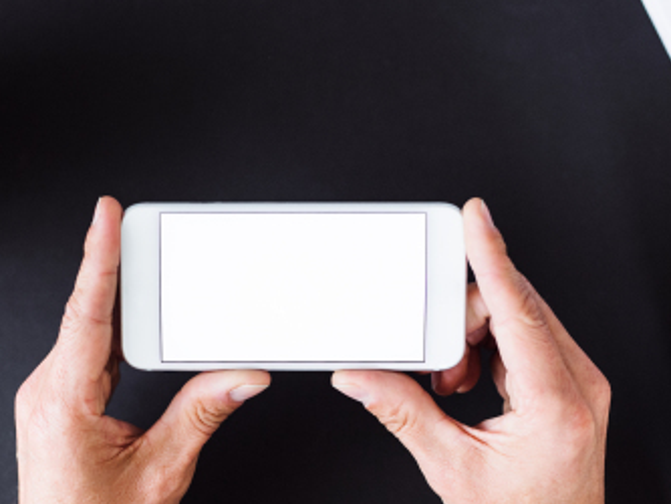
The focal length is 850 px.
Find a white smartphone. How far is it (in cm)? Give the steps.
Pixel: (291, 285)
Edge pixels: (121, 285), (464, 285)
Size in pixels = 464 − 121 = 343 px
Real size ≈ 13.8 cm
Depth = focal length × real size / size in pixels = 850 × 13.8 / 343 = 34.2 cm
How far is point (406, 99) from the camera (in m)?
0.406
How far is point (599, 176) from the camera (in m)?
0.405
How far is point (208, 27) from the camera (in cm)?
40.5
